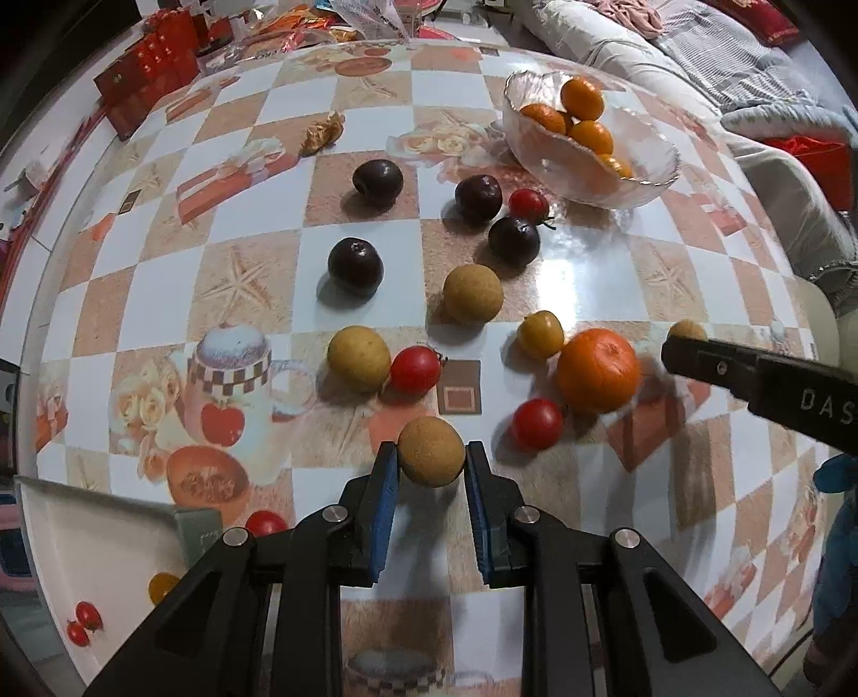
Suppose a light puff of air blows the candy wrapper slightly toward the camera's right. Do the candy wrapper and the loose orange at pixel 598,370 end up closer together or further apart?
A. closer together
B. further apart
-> A. closer together
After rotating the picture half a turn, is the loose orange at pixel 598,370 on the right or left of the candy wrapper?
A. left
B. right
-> A. left
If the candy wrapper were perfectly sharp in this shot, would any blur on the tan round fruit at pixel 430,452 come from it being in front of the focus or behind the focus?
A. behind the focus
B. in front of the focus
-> B. in front of the focus
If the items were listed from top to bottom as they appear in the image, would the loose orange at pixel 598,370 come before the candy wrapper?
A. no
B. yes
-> A. no
